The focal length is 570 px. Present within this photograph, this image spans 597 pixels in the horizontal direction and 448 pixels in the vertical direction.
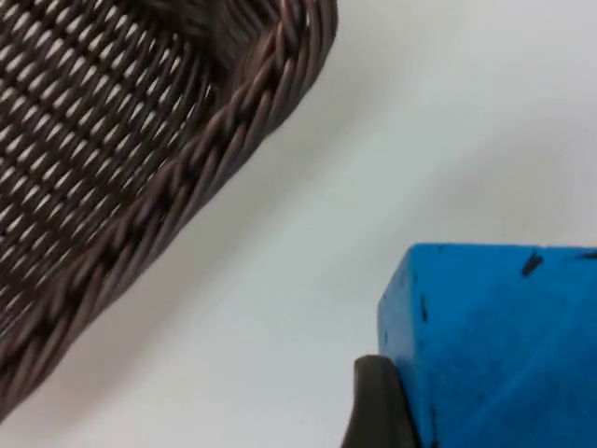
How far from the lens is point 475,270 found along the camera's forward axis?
98 millimetres

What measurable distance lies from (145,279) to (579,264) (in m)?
0.25

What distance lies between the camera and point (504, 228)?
0.31m

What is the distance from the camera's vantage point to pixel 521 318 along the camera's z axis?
94 mm

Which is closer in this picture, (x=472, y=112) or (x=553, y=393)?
(x=553, y=393)

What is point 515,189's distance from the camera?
0.31m

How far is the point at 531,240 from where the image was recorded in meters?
0.31

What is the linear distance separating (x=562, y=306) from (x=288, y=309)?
0.22 metres

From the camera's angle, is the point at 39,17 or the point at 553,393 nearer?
the point at 553,393

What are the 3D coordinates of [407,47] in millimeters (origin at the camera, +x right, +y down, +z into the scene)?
(63, -111, 327)

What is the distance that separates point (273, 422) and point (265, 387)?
0.71 inches

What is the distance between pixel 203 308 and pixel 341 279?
7.7 cm

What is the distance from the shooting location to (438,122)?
0.32 m

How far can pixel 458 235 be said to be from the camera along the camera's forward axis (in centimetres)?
30.9

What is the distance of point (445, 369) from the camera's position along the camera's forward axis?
9.0 cm

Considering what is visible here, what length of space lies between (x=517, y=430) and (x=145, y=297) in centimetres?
25.4

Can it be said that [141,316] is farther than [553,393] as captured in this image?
Yes

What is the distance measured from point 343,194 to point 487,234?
0.08 metres

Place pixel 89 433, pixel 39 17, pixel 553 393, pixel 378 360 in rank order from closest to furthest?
pixel 553 393 < pixel 378 360 < pixel 89 433 < pixel 39 17

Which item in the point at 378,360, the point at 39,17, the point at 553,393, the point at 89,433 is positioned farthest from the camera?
the point at 39,17

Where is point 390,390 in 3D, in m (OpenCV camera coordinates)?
(0.016, 0.026, 0.098)

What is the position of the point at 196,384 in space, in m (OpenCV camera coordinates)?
(-0.054, 0.077, 0.305)

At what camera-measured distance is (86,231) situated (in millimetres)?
315
